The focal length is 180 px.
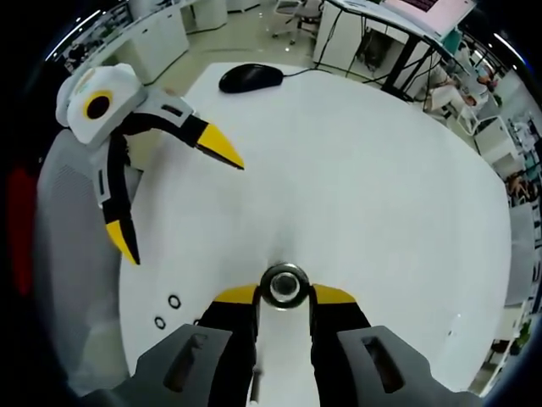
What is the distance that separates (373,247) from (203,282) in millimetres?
210

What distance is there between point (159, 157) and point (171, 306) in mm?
210

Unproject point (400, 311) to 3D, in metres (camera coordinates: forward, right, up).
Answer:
(0.175, 0.175, -0.146)

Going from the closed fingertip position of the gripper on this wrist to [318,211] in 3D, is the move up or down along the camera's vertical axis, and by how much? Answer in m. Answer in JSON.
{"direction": "up", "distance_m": 0.057}

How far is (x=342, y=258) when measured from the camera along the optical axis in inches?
7.66

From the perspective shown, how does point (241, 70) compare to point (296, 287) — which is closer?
point (296, 287)

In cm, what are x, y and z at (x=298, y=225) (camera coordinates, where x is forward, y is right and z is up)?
(20.3, 2.5, -2.0)

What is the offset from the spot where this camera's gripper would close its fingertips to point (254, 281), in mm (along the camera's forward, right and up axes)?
(60, -29, -19)

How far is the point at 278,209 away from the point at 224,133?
0.133 metres

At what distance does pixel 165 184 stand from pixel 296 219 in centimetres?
18.0

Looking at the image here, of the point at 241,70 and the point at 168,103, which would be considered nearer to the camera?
the point at 168,103

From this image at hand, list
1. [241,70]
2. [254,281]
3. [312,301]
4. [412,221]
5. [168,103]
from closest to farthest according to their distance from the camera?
[312,301], [168,103], [254,281], [412,221], [241,70]

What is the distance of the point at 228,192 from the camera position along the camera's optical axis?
0.210 m

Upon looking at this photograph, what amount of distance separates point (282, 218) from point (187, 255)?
12.2cm

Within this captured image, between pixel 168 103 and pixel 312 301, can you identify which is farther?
pixel 168 103

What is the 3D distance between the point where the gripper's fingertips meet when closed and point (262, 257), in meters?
0.071

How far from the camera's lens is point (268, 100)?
0.250 m

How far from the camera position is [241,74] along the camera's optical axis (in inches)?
9.09

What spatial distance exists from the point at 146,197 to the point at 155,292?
0.432ft

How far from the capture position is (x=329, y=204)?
210mm

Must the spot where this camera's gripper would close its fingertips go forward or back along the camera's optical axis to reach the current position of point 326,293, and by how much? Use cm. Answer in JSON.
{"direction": "back", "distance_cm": 3.2}

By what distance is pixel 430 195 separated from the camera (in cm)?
22.0

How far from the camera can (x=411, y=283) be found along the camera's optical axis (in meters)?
0.186

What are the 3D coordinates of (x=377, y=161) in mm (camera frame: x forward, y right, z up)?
(228, 148, 68)

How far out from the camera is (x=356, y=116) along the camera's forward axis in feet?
0.817

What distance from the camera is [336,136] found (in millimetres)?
235

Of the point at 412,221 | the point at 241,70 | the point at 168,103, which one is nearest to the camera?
the point at 168,103
